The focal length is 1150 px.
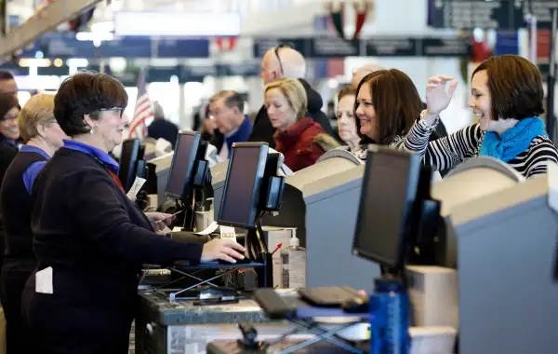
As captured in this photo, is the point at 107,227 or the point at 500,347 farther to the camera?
the point at 107,227

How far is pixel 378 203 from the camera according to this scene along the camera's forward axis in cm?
323

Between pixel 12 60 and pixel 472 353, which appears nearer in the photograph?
pixel 472 353

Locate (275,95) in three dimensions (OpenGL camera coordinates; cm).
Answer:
(-2, 49, -684)

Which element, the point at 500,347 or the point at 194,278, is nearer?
the point at 500,347

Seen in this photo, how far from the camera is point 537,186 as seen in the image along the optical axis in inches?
117

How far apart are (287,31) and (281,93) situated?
88.3 ft

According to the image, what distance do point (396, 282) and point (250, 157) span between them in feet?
5.13

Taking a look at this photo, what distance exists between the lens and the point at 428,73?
24.8 meters

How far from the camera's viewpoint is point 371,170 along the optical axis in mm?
3344

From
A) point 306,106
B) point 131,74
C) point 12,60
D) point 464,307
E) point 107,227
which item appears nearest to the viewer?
point 464,307

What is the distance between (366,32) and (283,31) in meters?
8.64

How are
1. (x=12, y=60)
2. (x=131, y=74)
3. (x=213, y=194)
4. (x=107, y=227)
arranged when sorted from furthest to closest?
(x=131, y=74)
(x=12, y=60)
(x=213, y=194)
(x=107, y=227)

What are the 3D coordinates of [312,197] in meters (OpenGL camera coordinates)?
(0.12, -0.07, -4.04)

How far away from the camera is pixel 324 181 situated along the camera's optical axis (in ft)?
13.4

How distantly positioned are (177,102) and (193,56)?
2205 centimetres

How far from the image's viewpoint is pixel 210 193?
19.4 feet

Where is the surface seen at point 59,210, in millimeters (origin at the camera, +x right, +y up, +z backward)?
(-794, -120, -4156)

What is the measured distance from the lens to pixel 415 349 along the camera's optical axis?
301 cm

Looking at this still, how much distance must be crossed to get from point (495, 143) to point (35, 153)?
2.25m

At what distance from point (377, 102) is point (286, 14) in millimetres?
28680

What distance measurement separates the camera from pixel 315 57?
21.2m

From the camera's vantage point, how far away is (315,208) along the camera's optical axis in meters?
4.04
